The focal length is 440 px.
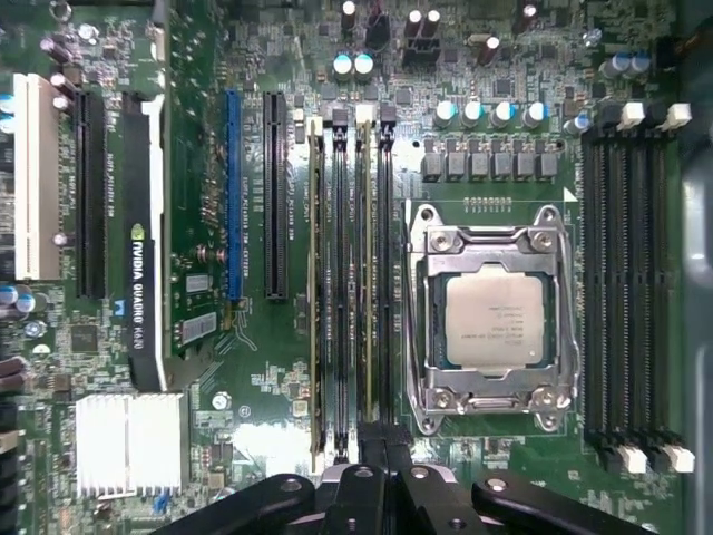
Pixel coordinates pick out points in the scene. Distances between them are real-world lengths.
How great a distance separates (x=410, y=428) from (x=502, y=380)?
0.05 m

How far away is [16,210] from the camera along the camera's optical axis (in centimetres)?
18.1

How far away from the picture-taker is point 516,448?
200 mm

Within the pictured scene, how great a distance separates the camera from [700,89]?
0.19 m

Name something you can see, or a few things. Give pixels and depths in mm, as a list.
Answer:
- finned heat sink [128, 439]: 186 mm
- processor socket [495, 319]: 193 mm
- black expansion card [144, 222]: 128 mm

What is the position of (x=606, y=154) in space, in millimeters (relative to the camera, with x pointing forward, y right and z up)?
(198, 114, 54)

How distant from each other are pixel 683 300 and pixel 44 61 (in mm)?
310

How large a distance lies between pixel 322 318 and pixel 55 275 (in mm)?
118

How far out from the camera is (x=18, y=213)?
0.18 metres

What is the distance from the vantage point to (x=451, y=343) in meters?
0.19

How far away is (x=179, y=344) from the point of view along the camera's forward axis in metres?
0.13

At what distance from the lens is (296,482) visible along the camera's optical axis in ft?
0.34

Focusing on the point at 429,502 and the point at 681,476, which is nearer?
the point at 429,502

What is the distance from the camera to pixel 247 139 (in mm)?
198

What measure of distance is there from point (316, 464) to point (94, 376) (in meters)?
0.11

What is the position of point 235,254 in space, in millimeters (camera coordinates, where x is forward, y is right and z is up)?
(195, -52, 9)

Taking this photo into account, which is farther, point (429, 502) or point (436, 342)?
point (436, 342)
